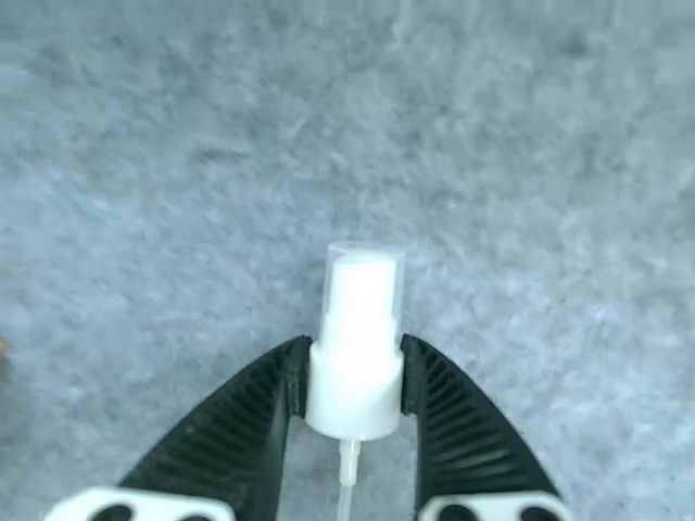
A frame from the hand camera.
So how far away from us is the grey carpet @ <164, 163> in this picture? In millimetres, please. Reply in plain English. Looks like 119 millimeters.
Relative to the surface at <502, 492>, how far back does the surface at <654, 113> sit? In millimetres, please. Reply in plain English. Roughly 29 millimeters.
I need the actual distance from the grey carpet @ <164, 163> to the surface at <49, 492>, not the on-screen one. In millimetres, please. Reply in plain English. About 110 millimeters.
